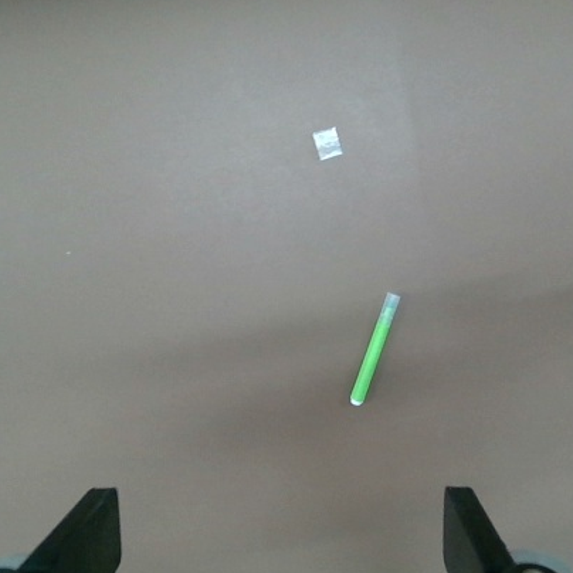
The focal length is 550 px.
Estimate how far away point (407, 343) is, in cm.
61.6
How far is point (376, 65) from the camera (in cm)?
56.2
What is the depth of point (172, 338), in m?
0.610
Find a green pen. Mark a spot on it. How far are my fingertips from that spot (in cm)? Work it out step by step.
Where the fingertips would meet: pixel (283, 499), depth ~ 16.4 cm
Green pen: pixel (377, 341), depth ~ 60.7 cm
Forward = object depth - fingertip depth = 60.7 - 16.4 = 44.3 cm
Right of the fingertips ~ 7.6 cm
Down from the fingertips ~ -0.7 cm
Distance = sqrt(forward**2 + right**2 + down**2) = sqrt(44.3**2 + 7.6**2 + (-0.7)**2) = 45.0 cm
